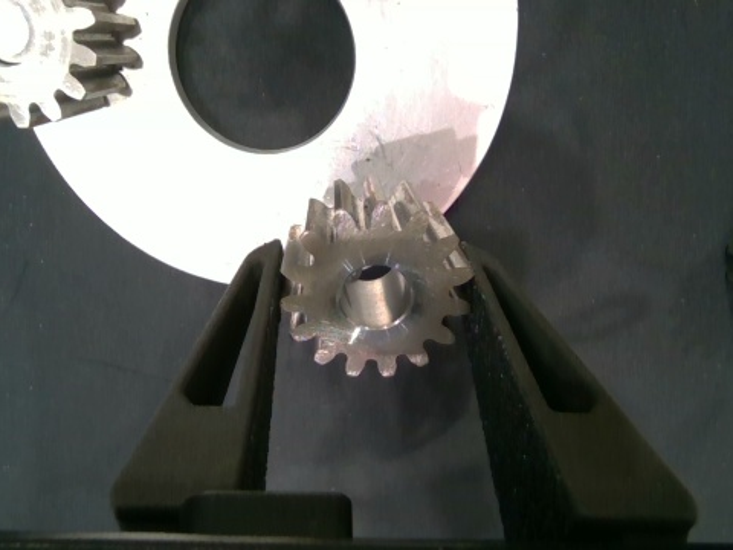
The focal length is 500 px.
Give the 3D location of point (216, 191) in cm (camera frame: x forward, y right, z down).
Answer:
(14.6, -4.6, -2.5)

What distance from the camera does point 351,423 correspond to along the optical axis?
195 millimetres

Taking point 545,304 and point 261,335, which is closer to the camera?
point 261,335

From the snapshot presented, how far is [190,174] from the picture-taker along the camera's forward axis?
0.144 m

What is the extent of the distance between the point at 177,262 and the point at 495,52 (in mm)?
112

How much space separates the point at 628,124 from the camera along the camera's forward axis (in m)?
0.156

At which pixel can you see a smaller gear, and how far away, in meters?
(371, 298), 0.121 meters

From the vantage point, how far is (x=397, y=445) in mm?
201

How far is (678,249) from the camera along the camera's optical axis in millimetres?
176

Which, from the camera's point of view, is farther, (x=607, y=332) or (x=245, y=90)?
(x=607, y=332)

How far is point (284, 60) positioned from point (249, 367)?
9.4 cm

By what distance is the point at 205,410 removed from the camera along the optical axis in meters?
0.072

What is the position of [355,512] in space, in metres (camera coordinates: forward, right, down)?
(0.216, -0.005, 0.104)

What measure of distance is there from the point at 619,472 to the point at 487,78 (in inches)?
4.28

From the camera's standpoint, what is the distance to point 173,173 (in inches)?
5.65

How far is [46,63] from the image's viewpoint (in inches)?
4.01

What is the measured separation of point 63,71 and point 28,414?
0.141m

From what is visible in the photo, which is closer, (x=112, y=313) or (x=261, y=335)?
(x=261, y=335)
